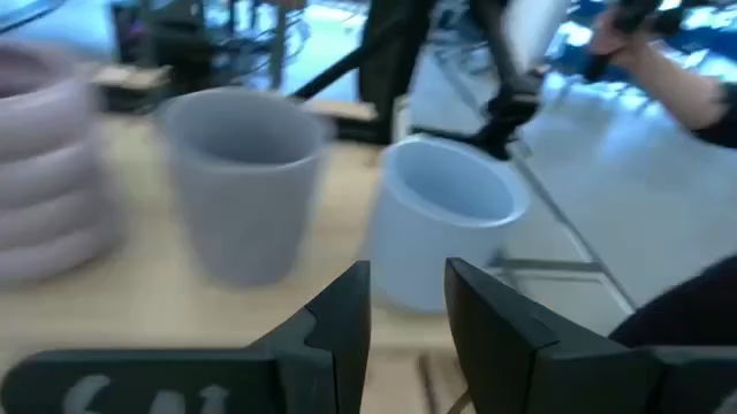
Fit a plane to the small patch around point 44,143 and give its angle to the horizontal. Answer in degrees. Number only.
78
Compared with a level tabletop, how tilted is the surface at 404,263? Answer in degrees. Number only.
86
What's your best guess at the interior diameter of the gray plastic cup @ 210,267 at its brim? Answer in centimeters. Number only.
8
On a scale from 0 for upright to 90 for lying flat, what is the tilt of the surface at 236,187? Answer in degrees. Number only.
1
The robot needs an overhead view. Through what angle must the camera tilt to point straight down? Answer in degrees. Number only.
52
